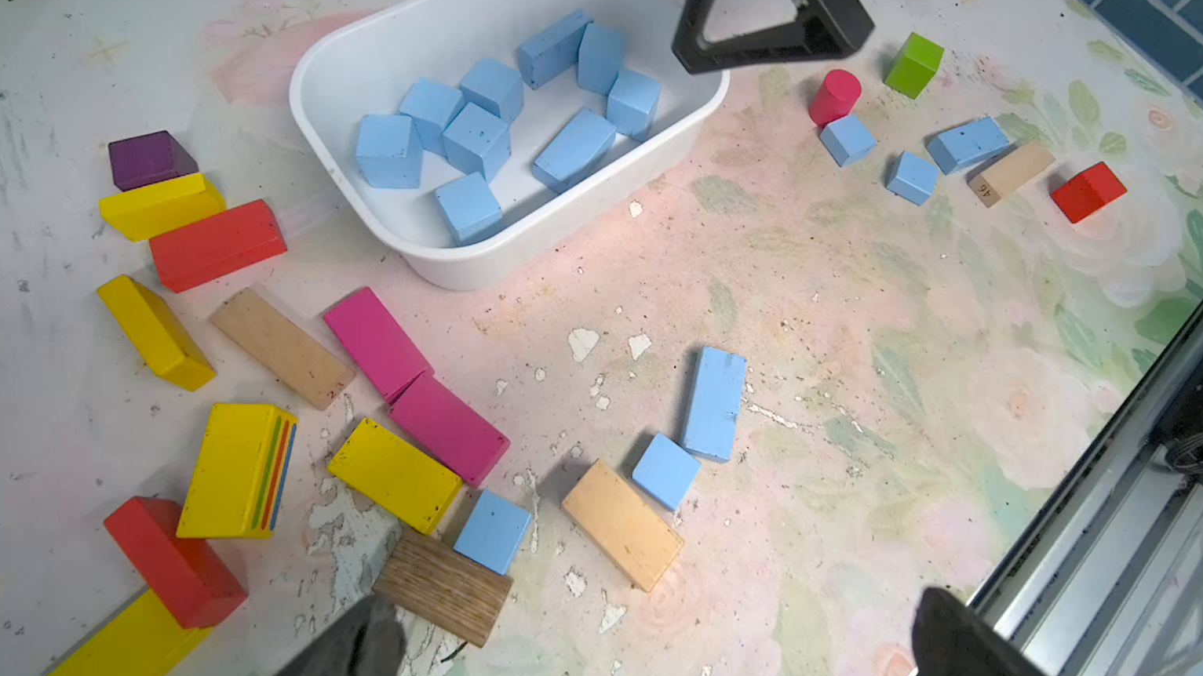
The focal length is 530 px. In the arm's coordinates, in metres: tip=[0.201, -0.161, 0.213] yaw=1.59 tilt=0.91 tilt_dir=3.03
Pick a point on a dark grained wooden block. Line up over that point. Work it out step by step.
Dark grained wooden block: pixel (442, 585)
Where the gripper would land: (590, 572)
Offset right in the image ≈ -0.070 m
Offset up in the image ≈ -0.005 m
Image right, in the arm's axes = (cos(yaw), sin(yaw)) = (cos(1.59), sin(1.59)) = (-0.019, 1.000)
Image up, in the arm's axes = (-sin(yaw), cos(yaw)) = (-1.000, -0.019)
Move = offset right × image right + offset up × image up = -0.070 × (-0.019, 1.000) + (-0.005) × (-1.000, -0.019) = (0.006, -0.070) m
New position = tip + move = (0.201, -0.161) + (0.006, -0.070) = (0.207, -0.231) m
Length of the move = √(0.006² + (-0.070)²) = 0.070 m
Lined up before moving (within 0.02 m)? 0.070 ≥ 0.02, so no
